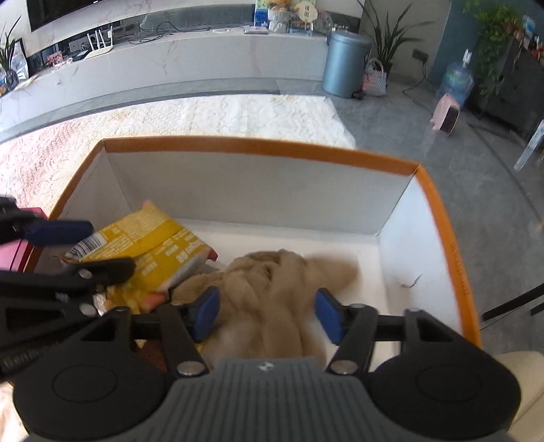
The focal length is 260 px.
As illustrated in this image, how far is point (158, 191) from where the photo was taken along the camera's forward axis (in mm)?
230

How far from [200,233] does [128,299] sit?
0.124m

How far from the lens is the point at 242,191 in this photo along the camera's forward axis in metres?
0.231

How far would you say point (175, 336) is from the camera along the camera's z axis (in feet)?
0.222

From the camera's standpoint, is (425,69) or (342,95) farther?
(425,69)

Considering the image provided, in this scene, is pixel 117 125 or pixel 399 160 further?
pixel 117 125

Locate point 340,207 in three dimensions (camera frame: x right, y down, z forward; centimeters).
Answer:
(6.5, -1.3, 24.2)

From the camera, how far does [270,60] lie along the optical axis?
1378mm

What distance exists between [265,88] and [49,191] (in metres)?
1.354

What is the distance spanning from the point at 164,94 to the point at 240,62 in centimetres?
49.6

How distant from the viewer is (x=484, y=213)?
3.046ft

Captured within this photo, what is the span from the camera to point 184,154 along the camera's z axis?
7.75 inches

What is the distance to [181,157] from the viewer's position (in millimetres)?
199

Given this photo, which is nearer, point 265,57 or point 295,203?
point 295,203

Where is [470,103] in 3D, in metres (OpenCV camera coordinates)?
(1.796, -1.090, 1.674)

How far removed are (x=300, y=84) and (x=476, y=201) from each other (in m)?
1.213

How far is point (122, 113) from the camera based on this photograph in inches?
16.83

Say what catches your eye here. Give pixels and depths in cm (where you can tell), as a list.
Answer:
- woven bag (375,79): 137.9 cm
- water jug (457,81)
- lidded bin (346,64): 123.6 cm
- long pale media console (189,62): 131.5 cm
